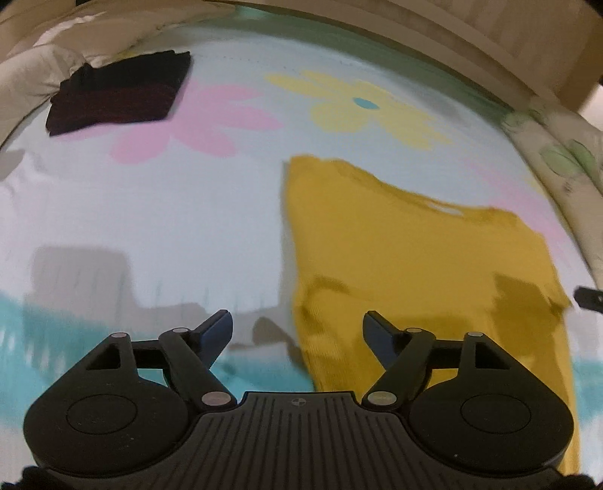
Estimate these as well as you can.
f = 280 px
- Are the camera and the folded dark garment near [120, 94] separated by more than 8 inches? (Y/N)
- Y
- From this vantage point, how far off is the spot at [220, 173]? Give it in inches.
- ~9.4 inches
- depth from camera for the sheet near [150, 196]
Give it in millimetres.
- ~206 millimetres
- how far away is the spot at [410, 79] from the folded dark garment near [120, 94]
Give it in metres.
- ~0.642 metres
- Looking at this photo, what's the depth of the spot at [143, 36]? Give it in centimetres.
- ~39.3 centimetres
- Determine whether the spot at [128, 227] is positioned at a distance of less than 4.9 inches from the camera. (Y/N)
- N
